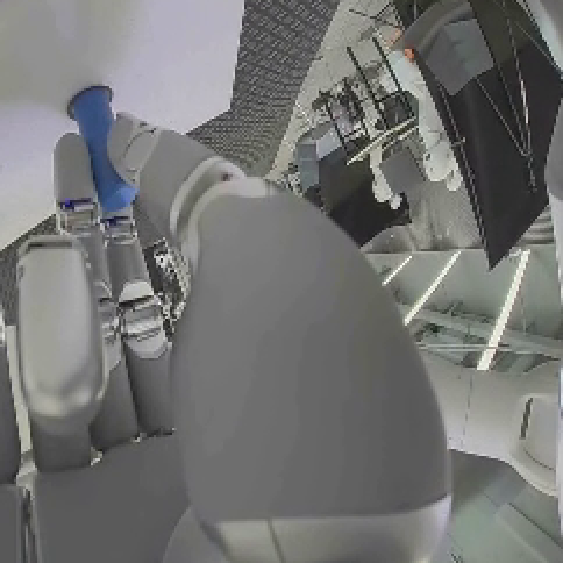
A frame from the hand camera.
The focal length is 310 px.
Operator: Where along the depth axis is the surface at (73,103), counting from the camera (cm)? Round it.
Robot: I'd say 10 centimetres.
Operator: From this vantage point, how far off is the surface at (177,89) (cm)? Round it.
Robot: 15 centimetres, roughly.
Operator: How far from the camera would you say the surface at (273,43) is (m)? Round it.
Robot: Maybe 0.17 metres.
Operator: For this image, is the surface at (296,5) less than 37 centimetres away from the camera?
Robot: Yes.
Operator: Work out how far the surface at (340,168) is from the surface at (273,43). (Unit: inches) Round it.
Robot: That's roughly 92 inches.
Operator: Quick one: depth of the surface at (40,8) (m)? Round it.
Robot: Estimated at 0.06 metres.
